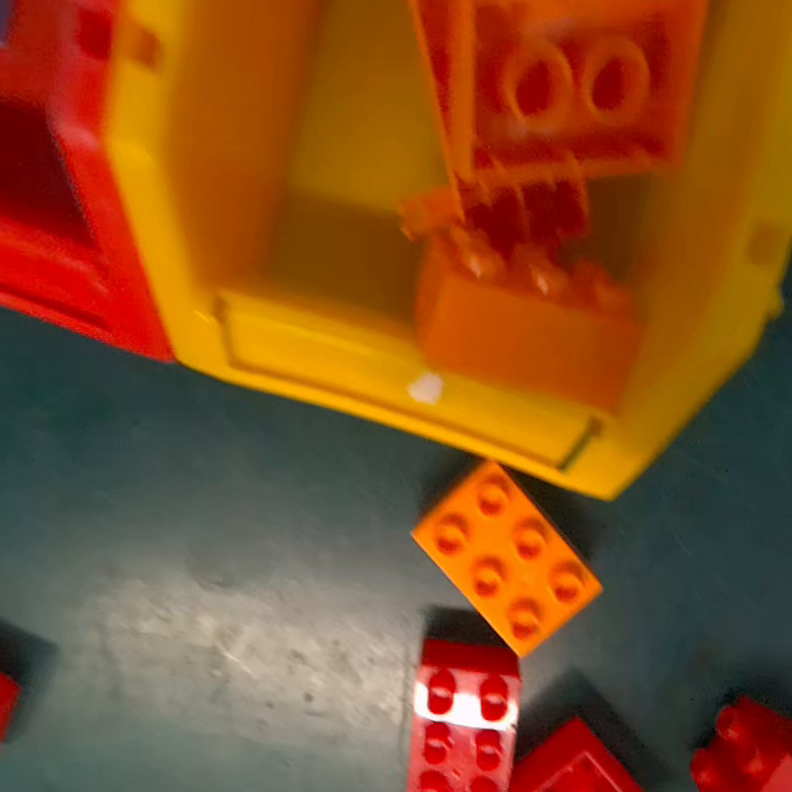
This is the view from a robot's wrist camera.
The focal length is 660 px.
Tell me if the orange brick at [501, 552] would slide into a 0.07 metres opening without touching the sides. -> Yep
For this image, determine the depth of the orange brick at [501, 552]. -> 19.5 centimetres
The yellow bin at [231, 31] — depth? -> 13.6 centimetres
